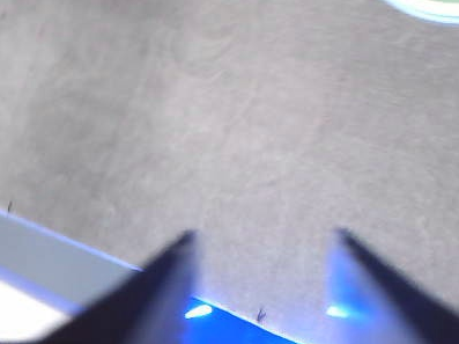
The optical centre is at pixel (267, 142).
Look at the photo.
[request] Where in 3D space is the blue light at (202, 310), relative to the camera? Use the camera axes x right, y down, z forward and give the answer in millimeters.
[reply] -44, 117, 361
